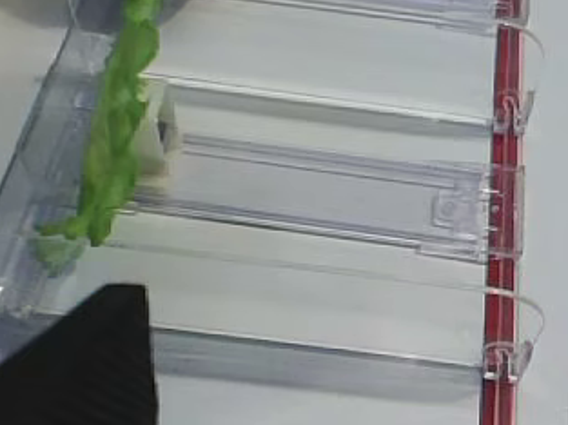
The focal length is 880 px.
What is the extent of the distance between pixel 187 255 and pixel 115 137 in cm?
8.9

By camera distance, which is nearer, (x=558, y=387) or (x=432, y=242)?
(x=558, y=387)

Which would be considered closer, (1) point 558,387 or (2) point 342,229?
(1) point 558,387

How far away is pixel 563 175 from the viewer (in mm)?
337

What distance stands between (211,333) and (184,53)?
12.7cm

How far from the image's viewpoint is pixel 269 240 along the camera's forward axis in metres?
0.32

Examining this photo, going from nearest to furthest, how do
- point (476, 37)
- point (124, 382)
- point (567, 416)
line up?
point (124, 382) → point (567, 416) → point (476, 37)

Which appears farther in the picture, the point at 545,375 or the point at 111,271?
the point at 111,271

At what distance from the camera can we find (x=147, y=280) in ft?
1.04

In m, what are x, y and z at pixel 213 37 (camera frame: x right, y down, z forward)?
(-0.030, -0.075, 0.377)

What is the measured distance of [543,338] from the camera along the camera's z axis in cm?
30.2

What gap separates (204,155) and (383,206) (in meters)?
0.07

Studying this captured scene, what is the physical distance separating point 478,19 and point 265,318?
0.17 metres

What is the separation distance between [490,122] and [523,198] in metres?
0.04

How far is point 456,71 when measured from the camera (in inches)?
14.38

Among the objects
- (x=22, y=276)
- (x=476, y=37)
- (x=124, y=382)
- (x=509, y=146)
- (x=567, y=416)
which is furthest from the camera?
(x=476, y=37)

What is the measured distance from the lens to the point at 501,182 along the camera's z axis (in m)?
0.34

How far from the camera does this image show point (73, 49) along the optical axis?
14.70 inches

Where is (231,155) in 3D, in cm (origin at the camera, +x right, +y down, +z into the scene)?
(-2.0, -2.2, 34.5)

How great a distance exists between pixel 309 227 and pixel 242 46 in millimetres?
93

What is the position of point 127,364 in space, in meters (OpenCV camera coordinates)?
(-0.019, 0.019, 0.114)

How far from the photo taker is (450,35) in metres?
0.38

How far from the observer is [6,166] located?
343mm
